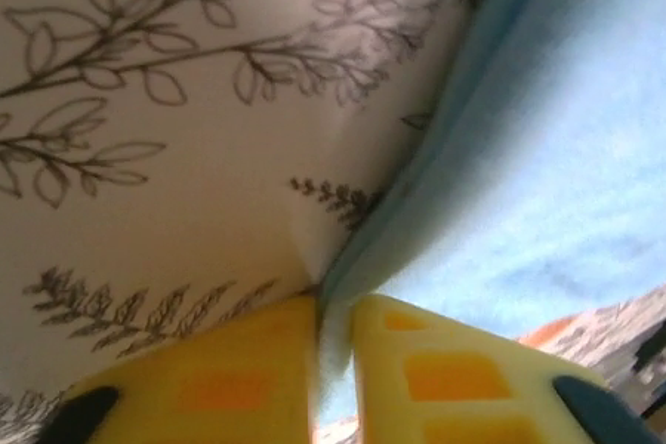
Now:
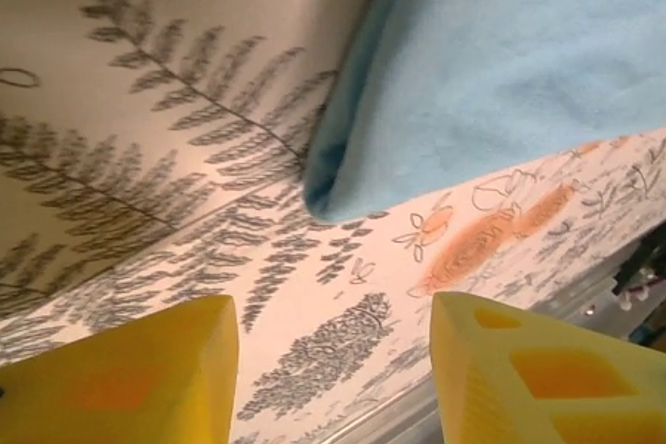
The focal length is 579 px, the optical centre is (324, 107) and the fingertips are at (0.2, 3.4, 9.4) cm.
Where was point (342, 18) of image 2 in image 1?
[323, 248]
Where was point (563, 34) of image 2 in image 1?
[561, 232]
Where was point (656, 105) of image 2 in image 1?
[664, 265]
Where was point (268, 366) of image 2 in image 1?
out of view
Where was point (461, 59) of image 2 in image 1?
[449, 273]
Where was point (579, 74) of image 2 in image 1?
[578, 256]
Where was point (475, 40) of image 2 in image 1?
[465, 257]
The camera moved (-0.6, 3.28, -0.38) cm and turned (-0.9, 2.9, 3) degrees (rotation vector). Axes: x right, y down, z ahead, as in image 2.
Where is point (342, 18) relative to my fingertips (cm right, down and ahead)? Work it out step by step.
In image 1: (323, 248)
Lens distortion: small
Without the rotation = (323, 248) rotated by (0.9, -2.9, -3) degrees = (301, 239)
Parallax in y = 239 - 18 = 221 px
Pixels from centre = 239 - 107 = 132 px
Depth = (focal length * move down - pixels from centre * move ahead) / parallax = (579 * 3.28 - 132 * (-0.38)) / 221 = (1899.12 - (-50.16)) / 221 = 1949.28 / 221 = 8.8 cm
Right of the camera = (x - centre x) * depth / focal length = (342 - 324) * 8.8 / 579 = 0.3 cm
Down from the camera = (y - centre y) * depth / focal length = (18 - 107) * 8.8 / 579 = -1.4 cm
Offset = (right, down, depth) - fingertips = (0.3, -1.4, 8.8) - (0.2, 3.4, 9.4) = (0.1, -4.8, -0.6) cm
If I closed now, would that point be between the fingertips? no
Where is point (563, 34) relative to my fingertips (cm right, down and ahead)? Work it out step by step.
In image 1: (561, 232)
Lens distortion: small
Without the rotation = (561, 232) rotated by (0.9, -2.9, -3) degrees = (533, 209)
Parallax in y = 209 - 34 = 175 px
Pixels from centre = 209 - 107 = 102 px
Depth = (focal length * move down - pixels from centre * move ahead) / parallax = (579 * 3.28 - 102 * (-0.38)) / 175 = (1899.12 - (-38.76)) / 175 = 1937.88 / 175 = 11.1 cm
Right of the camera = (x - centre x) * depth / focal length = (563 - 324) * 11.1 / 579 = 4.6 cm
Down from the camera = (y - centre y) * depth / focal length = (34 - 107) * 11.1 / 579 = -1.4 cm
Offset = (right, down, depth) - fingertips = (4.6, -1.4, 11.1) - (0.2, 3.4, 9.4) = (4.4, -4.8, 1.7) cm
If I closed now, would that point be between the fingertips? no
